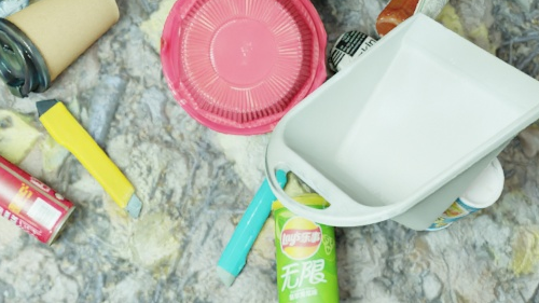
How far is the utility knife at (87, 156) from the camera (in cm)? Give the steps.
Edges: (41, 101), (139, 215)
Physical size parallel to the image plane: about 16.7 cm
Size in the image = sqrt((139 - 41)^2 + (215 - 101)^2) = 150 px
Focal length: about 990 px
Distance from the camera = focal length * physical size / size in the image = 990 * 16.7 / 150 = 110.2 cm
